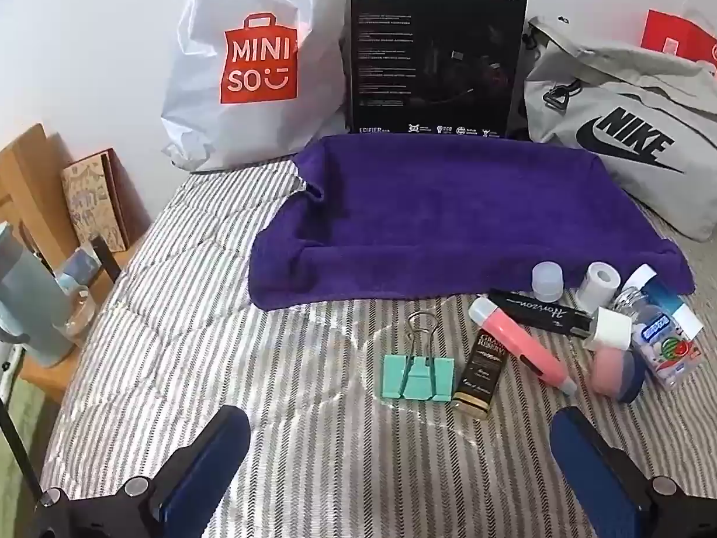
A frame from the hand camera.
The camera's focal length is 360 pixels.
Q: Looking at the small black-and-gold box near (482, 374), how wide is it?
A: About 2.3 centimetres.
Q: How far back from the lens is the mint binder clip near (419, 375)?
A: 20.9 centimetres.
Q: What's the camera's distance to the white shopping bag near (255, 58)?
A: The depth is 28.5 centimetres.
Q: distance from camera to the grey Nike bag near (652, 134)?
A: The grey Nike bag near (652, 134) sits about 30.8 centimetres away.
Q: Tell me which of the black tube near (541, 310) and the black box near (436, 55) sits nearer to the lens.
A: The black tube, by the look of it.
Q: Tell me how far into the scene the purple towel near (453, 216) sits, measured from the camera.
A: It's about 32.4 centimetres away.
